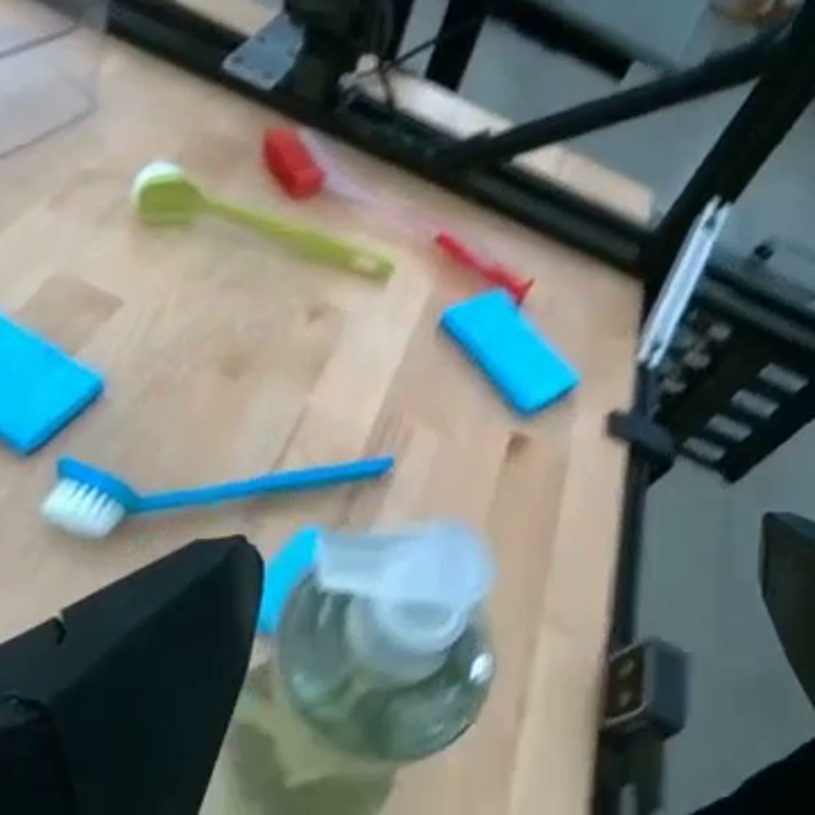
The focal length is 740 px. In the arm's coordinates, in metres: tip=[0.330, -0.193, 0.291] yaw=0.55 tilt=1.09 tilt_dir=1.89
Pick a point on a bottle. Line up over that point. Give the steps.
Bottle: pixel (381, 578)
Spot straight below the gripper: (318, 729)
Error right in the image ~ -0.001 m
Error up in the image ~ 0.019 m
Image right, in the arm's axes = (cos(yaw), sin(yaw)) = (cos(0.55), sin(0.55)) = (0.853, 0.523)
Image up, in the arm's axes = (-sin(yaw), cos(yaw)) = (-0.523, 0.853)
Move = error right * image right + error up * image up = -0.001 * (0.853, 0.523) + 0.019 * (-0.523, 0.853) = (-0.011, 0.016) m
Target = tip + move = (0.330, -0.193) + (-0.011, 0.016) = (0.319, -0.177) m
Length of the move = sqrt((-0.011)**2 + 0.016**2) = 0.019 m
Lined up already (within 0.02 m)? 0.019 < 0.02, so yes
